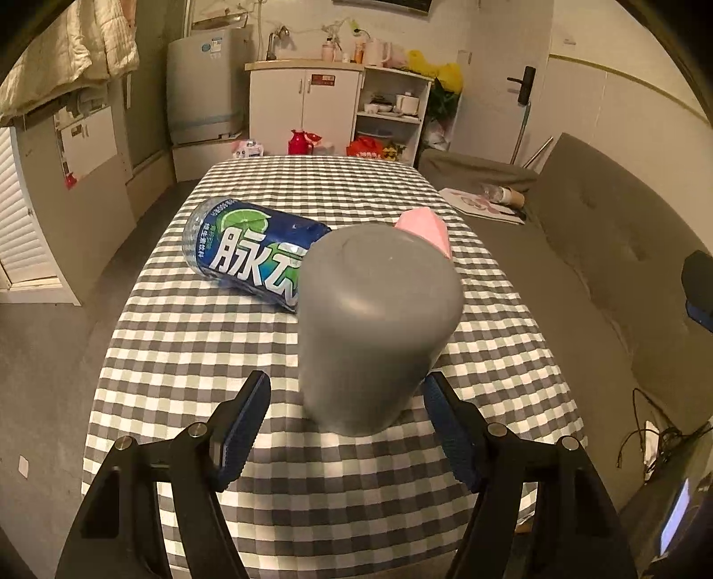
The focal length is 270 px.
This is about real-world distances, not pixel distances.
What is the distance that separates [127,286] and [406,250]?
1197 millimetres

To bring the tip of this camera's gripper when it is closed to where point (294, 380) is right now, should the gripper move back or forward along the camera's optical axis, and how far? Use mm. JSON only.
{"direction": "forward", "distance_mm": 41}

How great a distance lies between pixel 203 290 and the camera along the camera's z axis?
0.708ft

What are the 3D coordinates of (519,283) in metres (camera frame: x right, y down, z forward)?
(0.455, -0.056, 0.619)

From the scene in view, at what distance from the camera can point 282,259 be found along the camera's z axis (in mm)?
169

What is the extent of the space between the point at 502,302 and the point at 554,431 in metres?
0.14

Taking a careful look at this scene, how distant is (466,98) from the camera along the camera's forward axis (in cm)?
147.8

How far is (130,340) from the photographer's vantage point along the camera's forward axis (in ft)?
0.56

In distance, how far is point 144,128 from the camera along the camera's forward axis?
104.0cm

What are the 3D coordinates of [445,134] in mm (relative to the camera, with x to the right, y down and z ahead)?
(806, -1383, 1824)

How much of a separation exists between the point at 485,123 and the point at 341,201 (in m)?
1.73

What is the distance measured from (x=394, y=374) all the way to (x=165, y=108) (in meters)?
2.13

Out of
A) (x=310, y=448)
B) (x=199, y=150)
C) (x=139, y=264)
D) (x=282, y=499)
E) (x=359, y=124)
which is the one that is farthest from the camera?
(x=359, y=124)

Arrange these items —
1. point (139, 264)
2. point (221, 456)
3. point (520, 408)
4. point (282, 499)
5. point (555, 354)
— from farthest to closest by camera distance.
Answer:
point (139, 264)
point (555, 354)
point (520, 408)
point (282, 499)
point (221, 456)

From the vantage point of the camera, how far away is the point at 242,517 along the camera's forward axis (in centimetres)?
10.7

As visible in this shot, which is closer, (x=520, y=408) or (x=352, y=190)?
(x=520, y=408)

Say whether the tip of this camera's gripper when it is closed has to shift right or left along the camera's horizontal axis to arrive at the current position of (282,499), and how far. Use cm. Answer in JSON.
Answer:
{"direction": "left", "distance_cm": 3.5}

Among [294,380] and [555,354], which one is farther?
[555,354]

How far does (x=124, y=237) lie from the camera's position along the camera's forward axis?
1053 millimetres

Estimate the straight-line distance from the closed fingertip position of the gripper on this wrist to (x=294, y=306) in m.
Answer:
0.07

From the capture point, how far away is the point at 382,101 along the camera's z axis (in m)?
1.61

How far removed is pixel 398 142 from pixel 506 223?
139.3cm

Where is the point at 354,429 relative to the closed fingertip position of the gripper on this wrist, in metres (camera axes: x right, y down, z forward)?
(0.004, 0.034, 0.009)

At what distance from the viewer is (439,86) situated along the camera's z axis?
55.99 inches

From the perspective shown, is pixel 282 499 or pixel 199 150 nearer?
pixel 282 499

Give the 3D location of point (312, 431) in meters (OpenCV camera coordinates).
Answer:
(-0.020, 0.075, 0.150)

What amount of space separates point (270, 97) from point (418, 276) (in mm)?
1892
